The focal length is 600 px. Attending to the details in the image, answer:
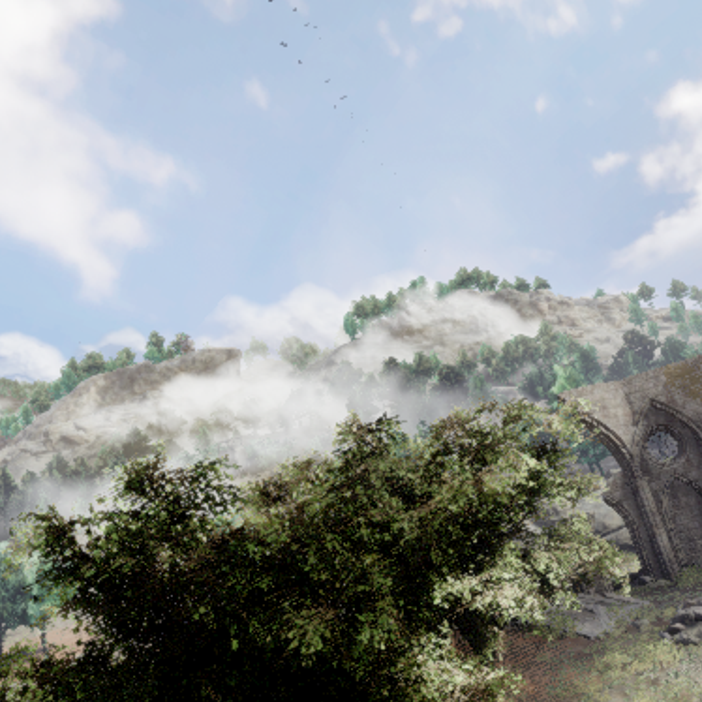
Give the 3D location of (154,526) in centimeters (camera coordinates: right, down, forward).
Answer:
(-312, 287, 1010)

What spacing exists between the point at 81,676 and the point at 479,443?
11.8 metres

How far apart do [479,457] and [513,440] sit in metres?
1.08

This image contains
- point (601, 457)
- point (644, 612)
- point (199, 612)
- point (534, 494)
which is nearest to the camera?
point (199, 612)

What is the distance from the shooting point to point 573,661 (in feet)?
67.9

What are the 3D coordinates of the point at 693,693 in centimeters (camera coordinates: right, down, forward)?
(1010, 1012, 1672)

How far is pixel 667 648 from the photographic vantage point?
19791mm

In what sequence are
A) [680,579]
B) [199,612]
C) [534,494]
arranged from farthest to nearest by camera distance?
[680,579] > [534,494] > [199,612]

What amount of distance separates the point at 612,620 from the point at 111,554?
21.6 metres

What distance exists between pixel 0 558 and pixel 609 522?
54420mm

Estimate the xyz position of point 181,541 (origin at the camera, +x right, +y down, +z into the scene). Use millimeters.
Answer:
(-2654, 3069, 9905)

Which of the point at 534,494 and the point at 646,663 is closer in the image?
the point at 534,494

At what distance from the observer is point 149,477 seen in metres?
11.4

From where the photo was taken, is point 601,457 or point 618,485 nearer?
point 618,485

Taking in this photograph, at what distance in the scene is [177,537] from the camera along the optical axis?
10993mm

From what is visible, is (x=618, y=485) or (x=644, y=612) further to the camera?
(x=618, y=485)

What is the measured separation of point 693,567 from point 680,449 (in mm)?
5738

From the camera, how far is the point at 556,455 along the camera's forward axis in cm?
1472

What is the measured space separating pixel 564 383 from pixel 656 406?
25.0m

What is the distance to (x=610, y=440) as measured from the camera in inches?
1140

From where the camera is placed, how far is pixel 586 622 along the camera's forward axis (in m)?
23.9

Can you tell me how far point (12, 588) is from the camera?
57.7 metres

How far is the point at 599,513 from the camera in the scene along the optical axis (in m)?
42.6
